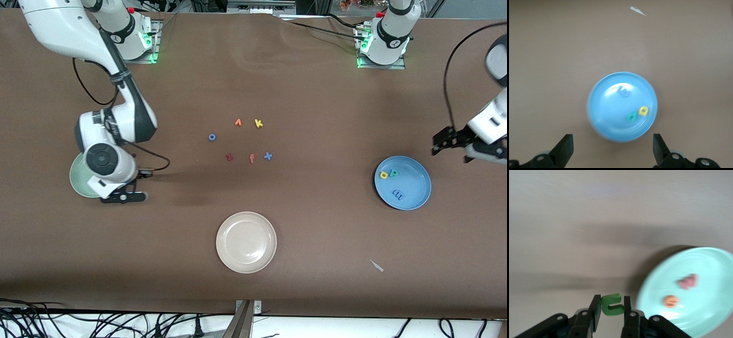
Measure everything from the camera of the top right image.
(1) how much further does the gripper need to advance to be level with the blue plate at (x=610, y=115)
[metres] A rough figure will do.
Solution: around 0.24 metres
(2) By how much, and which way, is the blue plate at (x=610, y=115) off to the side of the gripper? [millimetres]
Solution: 24 millimetres left
